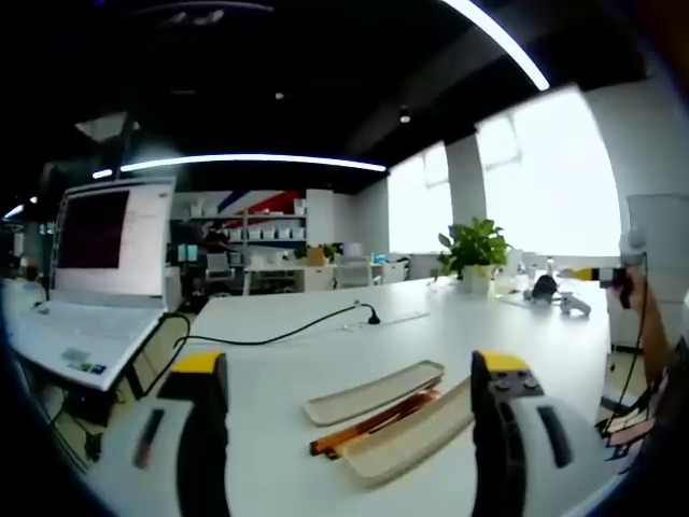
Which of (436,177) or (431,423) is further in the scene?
(436,177)

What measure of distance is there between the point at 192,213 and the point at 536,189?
5.963 metres

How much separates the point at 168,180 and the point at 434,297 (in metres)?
0.994

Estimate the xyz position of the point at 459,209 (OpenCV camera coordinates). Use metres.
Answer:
(1.519, -0.654, 2.883)

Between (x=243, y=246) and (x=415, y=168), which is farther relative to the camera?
(x=243, y=246)

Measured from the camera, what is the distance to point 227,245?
4.304 meters

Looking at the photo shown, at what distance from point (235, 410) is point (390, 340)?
0.374 m

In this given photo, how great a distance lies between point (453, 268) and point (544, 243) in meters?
1.767

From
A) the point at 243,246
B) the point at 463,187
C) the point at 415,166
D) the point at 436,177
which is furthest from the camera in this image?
the point at 243,246

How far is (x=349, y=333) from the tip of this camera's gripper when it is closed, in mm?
461

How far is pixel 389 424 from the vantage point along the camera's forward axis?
0.215m

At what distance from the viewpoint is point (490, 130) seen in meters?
2.233

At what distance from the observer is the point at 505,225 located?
226.4 cm

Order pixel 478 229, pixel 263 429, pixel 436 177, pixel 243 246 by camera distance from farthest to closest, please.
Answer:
pixel 243 246 > pixel 436 177 > pixel 478 229 > pixel 263 429

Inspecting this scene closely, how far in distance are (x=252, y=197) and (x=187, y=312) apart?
3.011 meters

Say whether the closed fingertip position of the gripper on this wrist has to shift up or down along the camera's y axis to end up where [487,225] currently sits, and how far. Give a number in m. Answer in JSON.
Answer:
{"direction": "up", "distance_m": 0.196}

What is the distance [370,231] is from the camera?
16.898 feet

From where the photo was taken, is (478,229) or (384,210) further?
(384,210)

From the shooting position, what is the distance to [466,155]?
104.17 inches

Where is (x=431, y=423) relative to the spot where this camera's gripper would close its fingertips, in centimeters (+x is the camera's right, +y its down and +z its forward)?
(10.0, 15.5, 8.3)

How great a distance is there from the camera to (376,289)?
3.961 ft

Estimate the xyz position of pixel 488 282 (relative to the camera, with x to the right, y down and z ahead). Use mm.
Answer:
(619, 121, 883)

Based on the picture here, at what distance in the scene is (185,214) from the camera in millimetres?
3934

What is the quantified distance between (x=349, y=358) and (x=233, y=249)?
15.486 feet

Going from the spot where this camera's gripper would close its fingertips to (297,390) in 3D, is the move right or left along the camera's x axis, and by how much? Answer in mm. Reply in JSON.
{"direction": "left", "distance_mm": 80}

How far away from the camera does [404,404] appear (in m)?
0.253

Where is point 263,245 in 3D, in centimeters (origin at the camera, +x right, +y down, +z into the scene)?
(-193.7, -23.9, 469.1)
